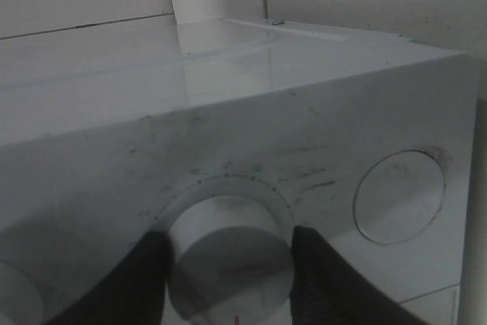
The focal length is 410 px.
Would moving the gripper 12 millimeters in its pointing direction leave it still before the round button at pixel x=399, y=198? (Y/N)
Y

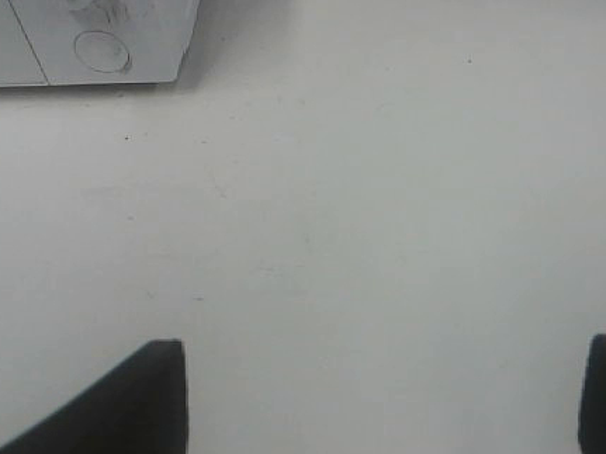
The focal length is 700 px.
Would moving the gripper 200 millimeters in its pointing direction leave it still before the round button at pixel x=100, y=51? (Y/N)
Y

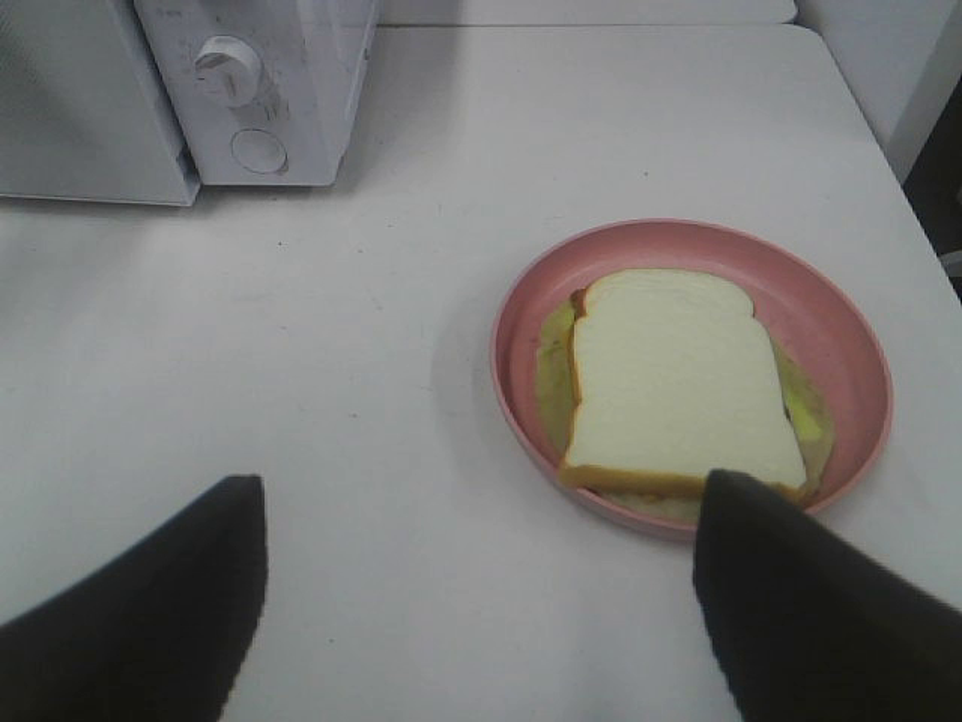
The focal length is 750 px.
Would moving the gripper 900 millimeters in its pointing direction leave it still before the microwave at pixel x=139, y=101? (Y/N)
N

